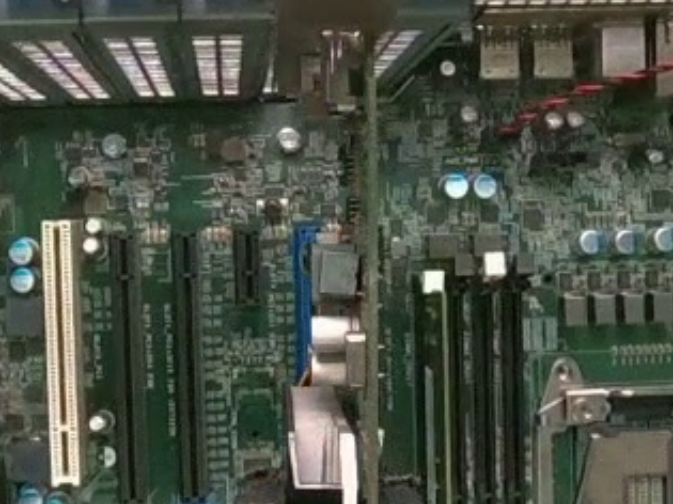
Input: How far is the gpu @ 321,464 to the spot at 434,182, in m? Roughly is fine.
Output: Approximately 0.16 m.
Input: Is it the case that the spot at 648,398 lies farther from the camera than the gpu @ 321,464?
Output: yes
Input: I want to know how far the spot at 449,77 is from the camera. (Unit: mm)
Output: Looks like 289 mm.
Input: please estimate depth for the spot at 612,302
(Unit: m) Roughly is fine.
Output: The camera is 0.29 m from the spot at 612,302.
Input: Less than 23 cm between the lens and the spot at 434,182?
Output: no
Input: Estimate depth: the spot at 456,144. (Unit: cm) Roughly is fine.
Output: That's 29 cm.
